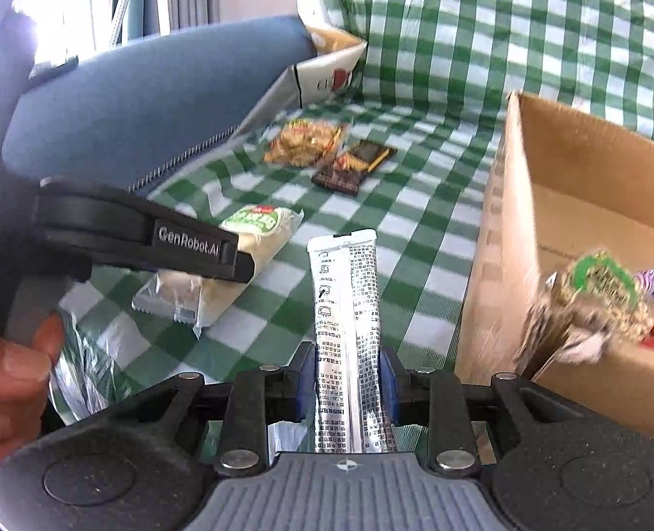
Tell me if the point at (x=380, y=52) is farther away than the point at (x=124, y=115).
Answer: yes
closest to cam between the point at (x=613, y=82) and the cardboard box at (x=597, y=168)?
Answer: cardboard box at (x=597, y=168)
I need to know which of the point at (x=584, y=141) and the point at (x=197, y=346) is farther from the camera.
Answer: point at (x=584, y=141)
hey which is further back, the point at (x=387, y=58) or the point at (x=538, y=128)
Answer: point at (x=387, y=58)
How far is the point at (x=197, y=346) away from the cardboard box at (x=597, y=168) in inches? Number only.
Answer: 17.2
